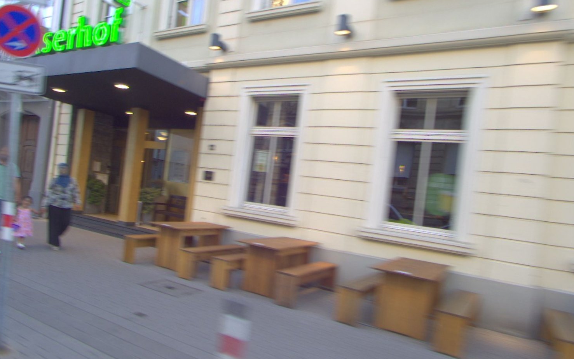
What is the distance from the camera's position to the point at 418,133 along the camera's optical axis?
6.36 m

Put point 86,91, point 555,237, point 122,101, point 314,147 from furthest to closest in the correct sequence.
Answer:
point 122,101
point 86,91
point 314,147
point 555,237

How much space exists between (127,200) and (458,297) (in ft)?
26.1

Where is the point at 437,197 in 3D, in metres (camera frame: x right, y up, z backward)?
(2.37, -0.27, -6.11)

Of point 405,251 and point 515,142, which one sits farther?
point 405,251

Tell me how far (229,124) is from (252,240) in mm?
2932

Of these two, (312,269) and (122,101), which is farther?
(122,101)

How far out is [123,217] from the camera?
386 inches

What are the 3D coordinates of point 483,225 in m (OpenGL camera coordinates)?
(2.84, -0.65, -5.61)

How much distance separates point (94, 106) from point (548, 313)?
37.2ft

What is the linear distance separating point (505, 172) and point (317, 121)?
10.2ft

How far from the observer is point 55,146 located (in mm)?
11388

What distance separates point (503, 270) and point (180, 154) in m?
8.37

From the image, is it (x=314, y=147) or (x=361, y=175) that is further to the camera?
(x=314, y=147)

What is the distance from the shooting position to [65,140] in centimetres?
1114

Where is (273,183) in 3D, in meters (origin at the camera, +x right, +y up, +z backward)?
(-0.30, -0.08, -7.92)

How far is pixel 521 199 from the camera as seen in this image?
5.40 metres

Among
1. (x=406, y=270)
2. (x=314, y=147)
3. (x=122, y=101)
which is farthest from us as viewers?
(x=122, y=101)

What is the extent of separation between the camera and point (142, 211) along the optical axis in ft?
33.6

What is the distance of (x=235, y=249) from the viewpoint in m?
7.06

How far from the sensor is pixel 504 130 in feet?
18.4

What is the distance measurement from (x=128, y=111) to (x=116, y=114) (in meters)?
0.86

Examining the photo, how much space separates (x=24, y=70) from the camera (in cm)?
305
